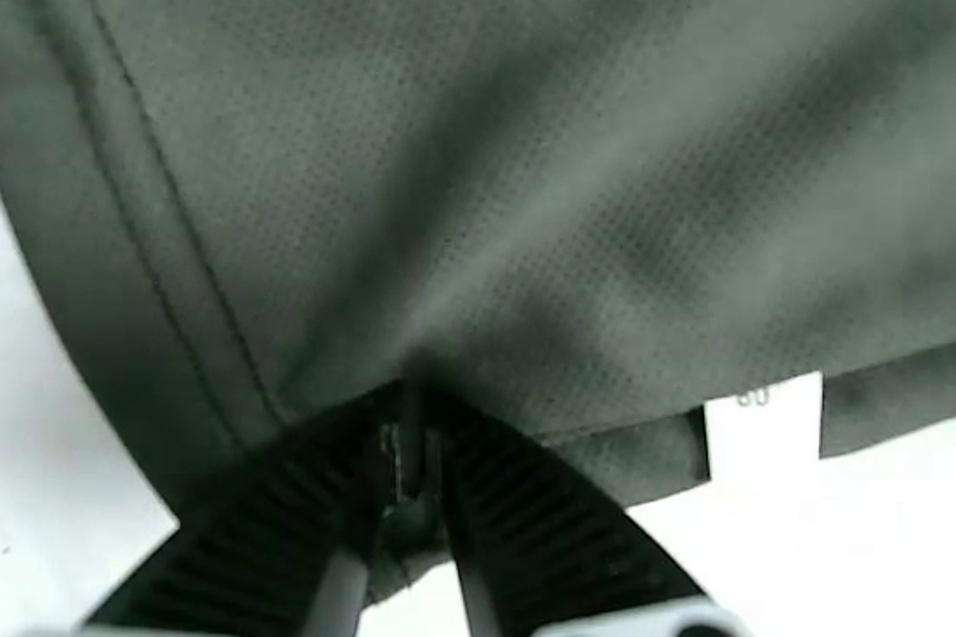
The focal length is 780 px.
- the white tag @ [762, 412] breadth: 0.02 m
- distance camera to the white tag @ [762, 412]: 0.13 m
